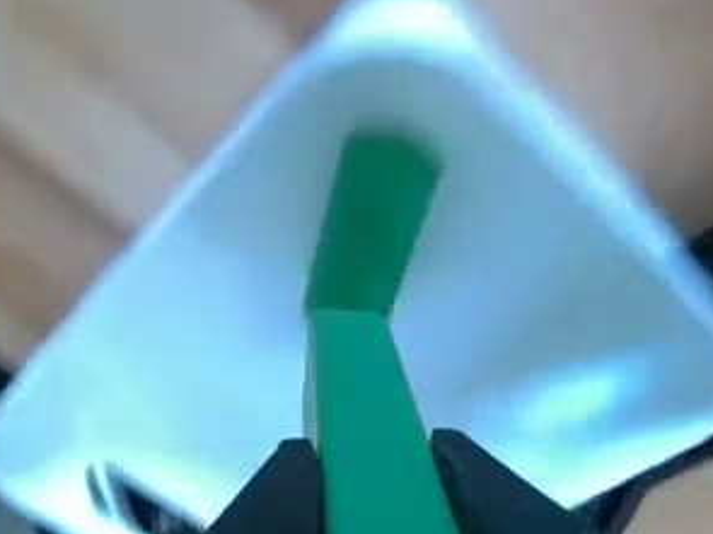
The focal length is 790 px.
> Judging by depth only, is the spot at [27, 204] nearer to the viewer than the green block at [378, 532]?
No
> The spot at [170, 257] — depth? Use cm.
28 cm
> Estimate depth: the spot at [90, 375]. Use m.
0.30 m
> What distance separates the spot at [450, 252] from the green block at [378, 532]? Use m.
0.20 m
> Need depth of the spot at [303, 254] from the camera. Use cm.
27 cm
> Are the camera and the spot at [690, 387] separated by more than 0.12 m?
Yes
